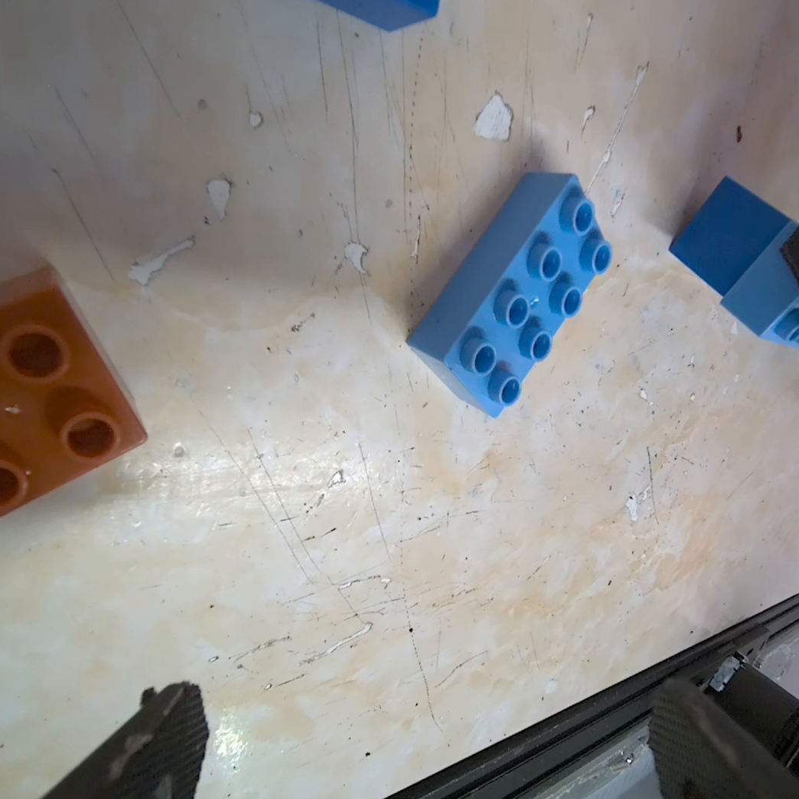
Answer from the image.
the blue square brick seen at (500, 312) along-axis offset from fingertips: 78 millimeters
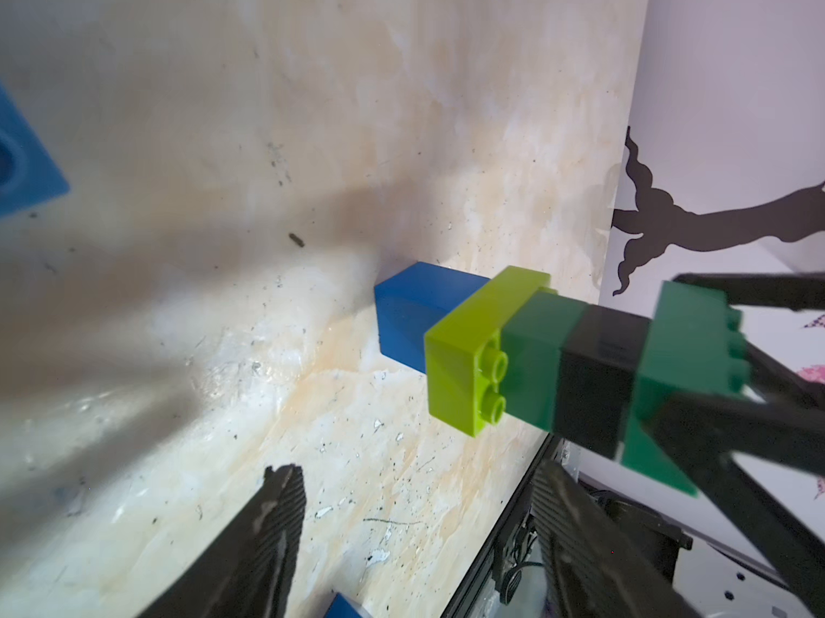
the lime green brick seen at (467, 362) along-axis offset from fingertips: 24 millimeters
